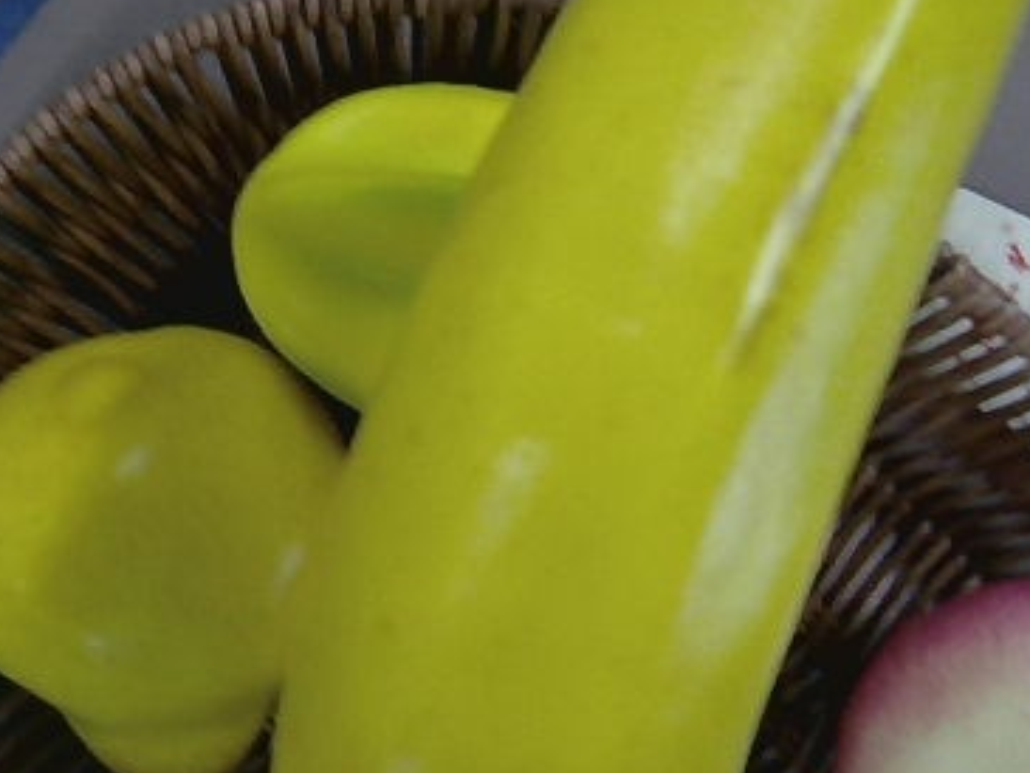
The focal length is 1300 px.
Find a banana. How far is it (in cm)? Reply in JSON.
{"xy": [562, 557], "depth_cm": 10.6}
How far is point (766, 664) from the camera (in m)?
0.114
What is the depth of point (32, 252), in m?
0.257
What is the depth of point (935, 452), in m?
0.275
